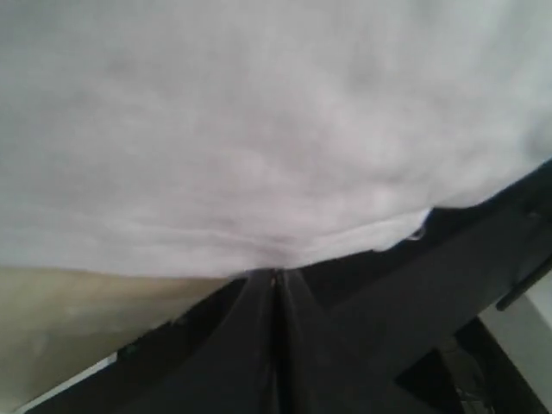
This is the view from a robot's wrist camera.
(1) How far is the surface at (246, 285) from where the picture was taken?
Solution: It's 103 millimetres away.
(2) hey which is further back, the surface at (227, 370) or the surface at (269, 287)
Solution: The surface at (269, 287) lies farther out.
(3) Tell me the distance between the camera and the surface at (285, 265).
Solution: Around 120 millimetres.
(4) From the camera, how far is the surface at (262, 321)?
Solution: 88 millimetres from the camera.
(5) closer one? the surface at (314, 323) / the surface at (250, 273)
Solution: Closer: the surface at (314, 323)
